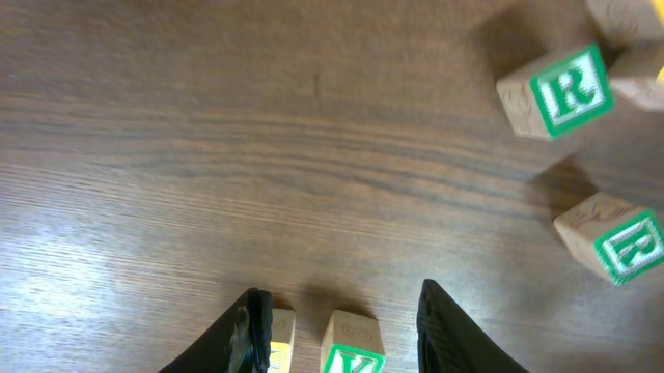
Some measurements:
**Question:** Does the spot at (51, 151) fall at a range of less than 500 mm from the camera?
Options: No | Yes
**Answer:** Yes

**Question:** Which sits further from the lens, the spot at (338, 300) or the spot at (452, 50)?
Options: the spot at (452, 50) | the spot at (338, 300)
**Answer:** the spot at (338, 300)

**Question:** Can you tell how far the spot at (273, 350) is from the camera?
Options: 53 mm | 96 mm | 177 mm | 324 mm
**Answer:** 177 mm

**Question:** Give the depth of the spot at (157, 137) relative to the camera.
Options: 85 mm | 182 mm
**Answer:** 182 mm

**Question:** distance the spot at (416, 70) and the spot at (452, 50)
No need to be exact.
**Answer:** 21 mm

**Question:** Tell me the distance from the viewpoint to the spot at (100, 116).
Options: 93 mm | 347 mm | 179 mm
**Answer:** 179 mm

